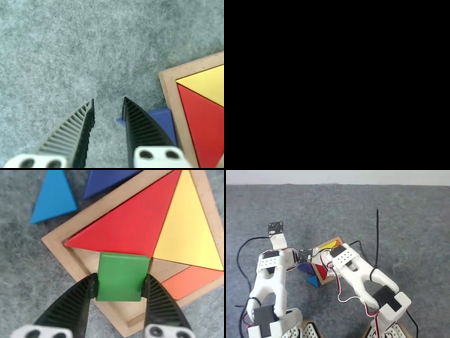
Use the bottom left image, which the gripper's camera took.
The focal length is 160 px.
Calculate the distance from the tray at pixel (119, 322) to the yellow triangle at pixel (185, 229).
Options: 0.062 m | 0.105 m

0.105 m

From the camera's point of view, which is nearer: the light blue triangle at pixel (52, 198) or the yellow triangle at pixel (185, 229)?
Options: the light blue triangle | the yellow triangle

the light blue triangle

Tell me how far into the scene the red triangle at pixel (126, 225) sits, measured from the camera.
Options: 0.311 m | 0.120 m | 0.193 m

0.120 m

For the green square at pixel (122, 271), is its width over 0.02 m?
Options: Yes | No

Yes

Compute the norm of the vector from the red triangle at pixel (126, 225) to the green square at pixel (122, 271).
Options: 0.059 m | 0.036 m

0.036 m

